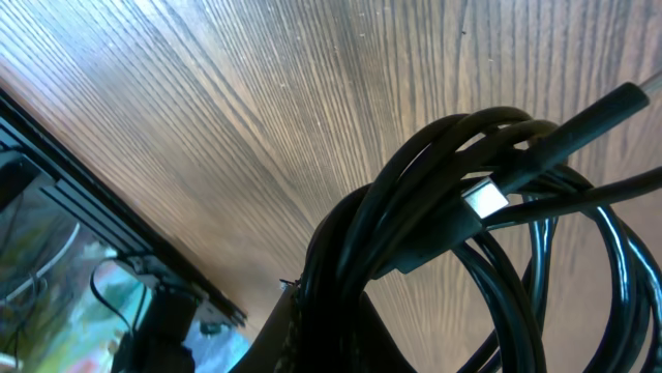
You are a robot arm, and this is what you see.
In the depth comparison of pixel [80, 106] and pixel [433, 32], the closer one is pixel [433, 32].
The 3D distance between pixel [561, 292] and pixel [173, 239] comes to 0.510 meters.
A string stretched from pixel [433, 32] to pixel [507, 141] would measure 0.160 meters.
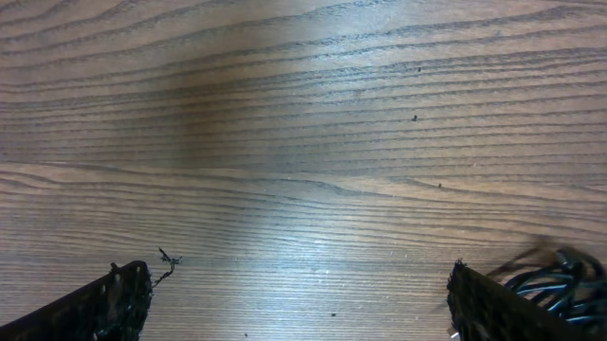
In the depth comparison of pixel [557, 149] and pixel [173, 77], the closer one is pixel [173, 77].
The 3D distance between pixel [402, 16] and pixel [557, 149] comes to 0.152 meters.
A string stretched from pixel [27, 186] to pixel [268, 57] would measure 0.188 meters.
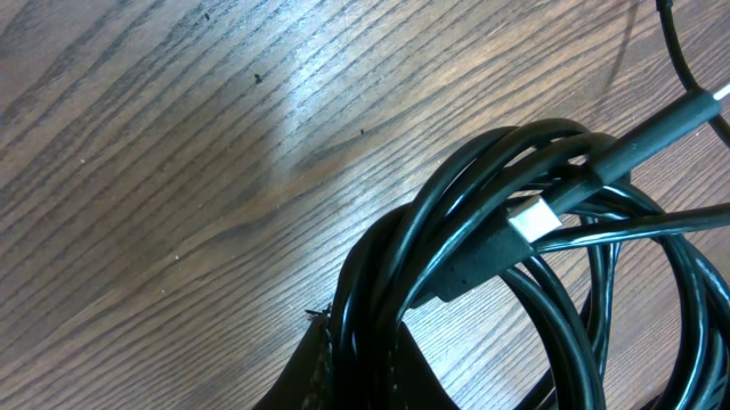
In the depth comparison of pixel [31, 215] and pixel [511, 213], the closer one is pixel [511, 213].
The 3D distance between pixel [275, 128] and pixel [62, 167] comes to 0.092 meters.
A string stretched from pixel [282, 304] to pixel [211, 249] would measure 0.050 meters.
